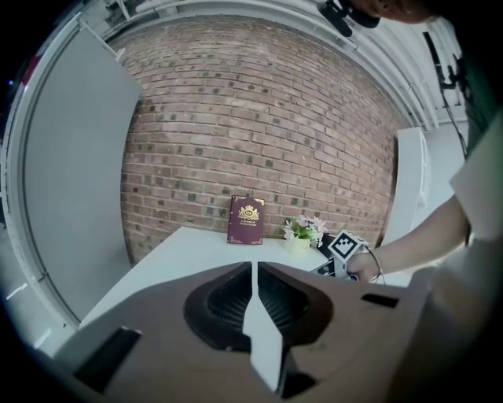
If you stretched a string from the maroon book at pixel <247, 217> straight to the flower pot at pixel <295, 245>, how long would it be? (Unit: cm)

26.3cm

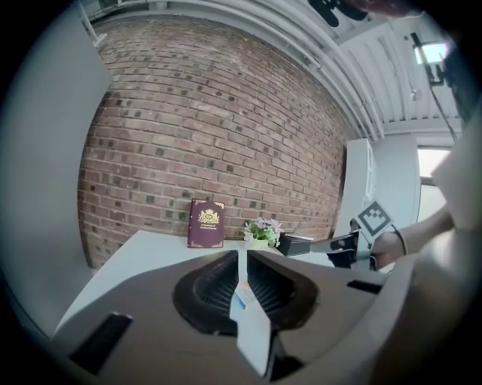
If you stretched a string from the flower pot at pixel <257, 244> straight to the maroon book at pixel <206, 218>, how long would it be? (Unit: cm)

27.2cm

